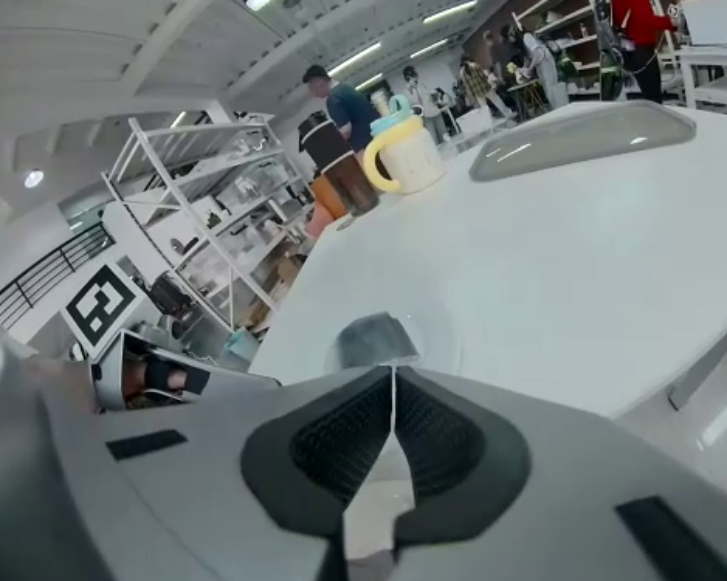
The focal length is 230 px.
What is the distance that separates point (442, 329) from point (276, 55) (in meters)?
4.109

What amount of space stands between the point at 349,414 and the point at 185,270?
220.3cm

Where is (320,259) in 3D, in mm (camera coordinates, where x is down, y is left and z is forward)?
(-60, 86, 458)

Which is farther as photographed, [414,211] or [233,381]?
[414,211]

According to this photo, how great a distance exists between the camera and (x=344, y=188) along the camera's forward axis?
1.631ft

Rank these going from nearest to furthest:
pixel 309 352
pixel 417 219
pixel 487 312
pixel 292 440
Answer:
1. pixel 292 440
2. pixel 487 312
3. pixel 309 352
4. pixel 417 219

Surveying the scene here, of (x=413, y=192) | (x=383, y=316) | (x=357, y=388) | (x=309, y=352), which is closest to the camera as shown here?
(x=357, y=388)

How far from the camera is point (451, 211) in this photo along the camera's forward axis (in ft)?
0.964

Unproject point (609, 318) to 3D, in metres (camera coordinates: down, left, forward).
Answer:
(0.023, -0.141, 0.093)

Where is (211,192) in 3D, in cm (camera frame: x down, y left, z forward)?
(-90.8, 154.6, 202.2)

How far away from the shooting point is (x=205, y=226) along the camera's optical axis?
1.353 metres

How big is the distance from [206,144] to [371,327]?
2726 millimetres

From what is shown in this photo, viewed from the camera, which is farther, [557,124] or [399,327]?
[557,124]

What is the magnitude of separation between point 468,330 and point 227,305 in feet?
7.104

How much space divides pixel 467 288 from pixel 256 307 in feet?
6.895

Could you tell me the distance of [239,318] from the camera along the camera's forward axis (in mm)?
1970

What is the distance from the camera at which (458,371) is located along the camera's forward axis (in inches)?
5.52

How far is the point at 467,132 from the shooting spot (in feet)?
7.180

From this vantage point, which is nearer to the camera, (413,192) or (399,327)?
(399,327)

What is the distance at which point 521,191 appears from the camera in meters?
0.228

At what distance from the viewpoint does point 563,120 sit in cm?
28.4

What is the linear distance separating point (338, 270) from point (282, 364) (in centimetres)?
16.5

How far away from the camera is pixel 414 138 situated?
0.368 metres
